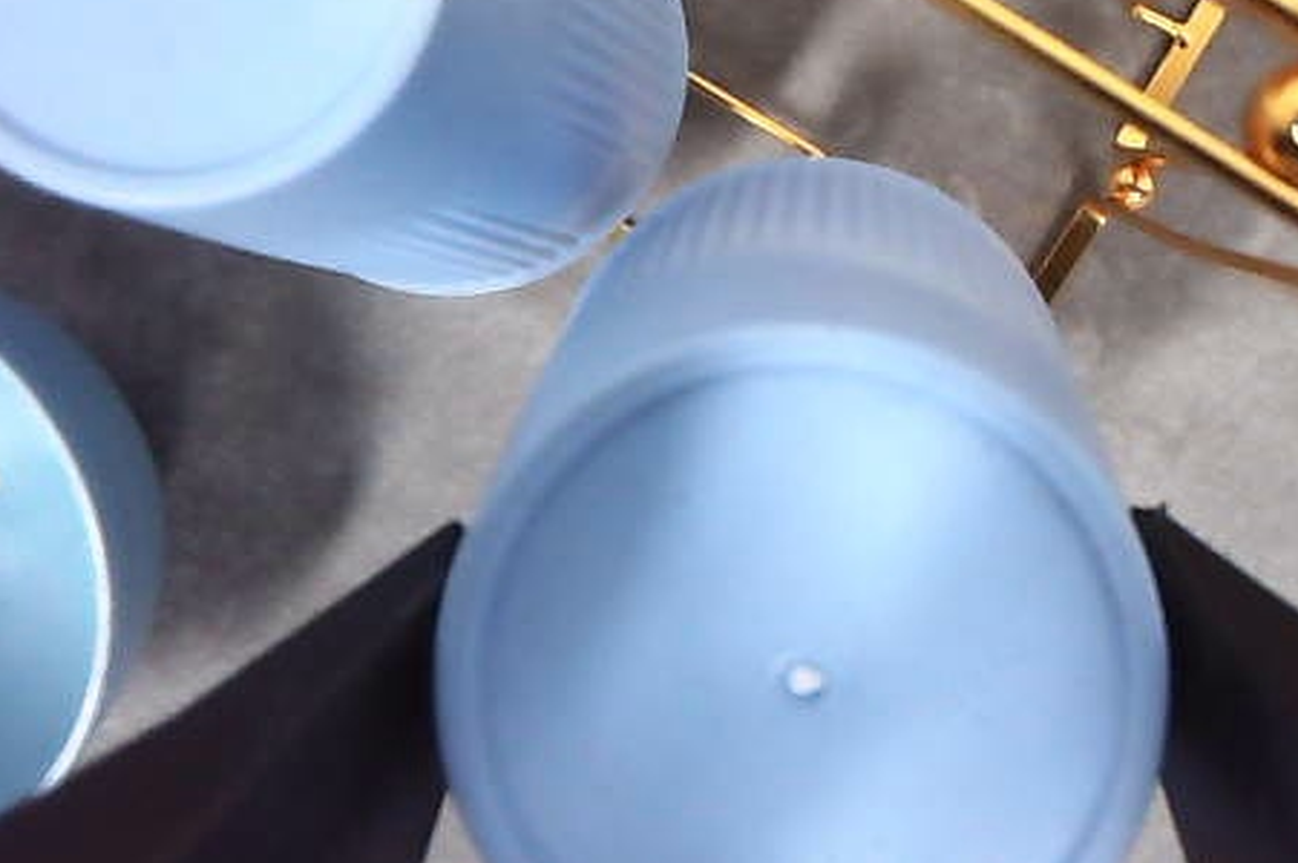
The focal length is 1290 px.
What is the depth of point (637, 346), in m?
0.100
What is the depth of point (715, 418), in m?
0.098
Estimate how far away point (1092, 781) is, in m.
0.100
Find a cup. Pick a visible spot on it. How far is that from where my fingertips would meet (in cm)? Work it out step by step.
Where the fingertips would meet: at (807, 563), depth: about 12.3 cm
Cup: at (804, 631), depth: about 10.0 cm
Forward = object depth - fingertip depth = 10.0 - 12.3 = -2.3 cm
Right of the fingertips: about 0.0 cm
Down from the fingertips: about 0.0 cm
Distance = sqrt(forward^2 + right^2 + down^2) = sqrt((-2.3)^2 + 0.0^2 + 0.0^2) = 2.3 cm
